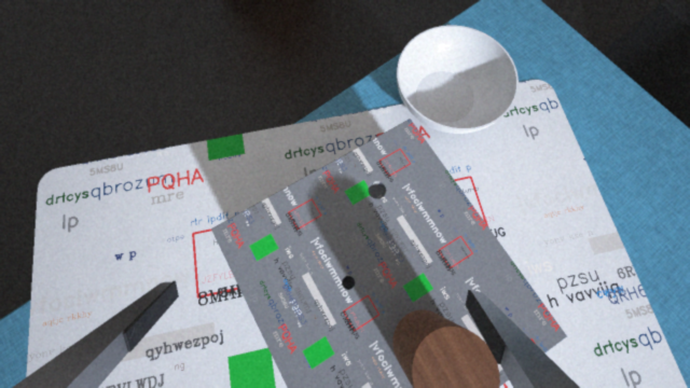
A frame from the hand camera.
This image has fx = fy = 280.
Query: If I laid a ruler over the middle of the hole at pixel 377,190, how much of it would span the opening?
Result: 1.3 cm.
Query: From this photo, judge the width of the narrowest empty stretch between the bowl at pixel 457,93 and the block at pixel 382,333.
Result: 2.8 cm.
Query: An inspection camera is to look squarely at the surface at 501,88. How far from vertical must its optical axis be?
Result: 58 degrees.
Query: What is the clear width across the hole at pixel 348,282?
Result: 0.9 cm.
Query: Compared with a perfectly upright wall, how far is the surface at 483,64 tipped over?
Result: 40 degrees.
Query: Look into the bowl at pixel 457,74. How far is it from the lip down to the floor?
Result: 3.3 cm.
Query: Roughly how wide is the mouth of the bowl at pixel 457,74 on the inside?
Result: 10.8 cm.
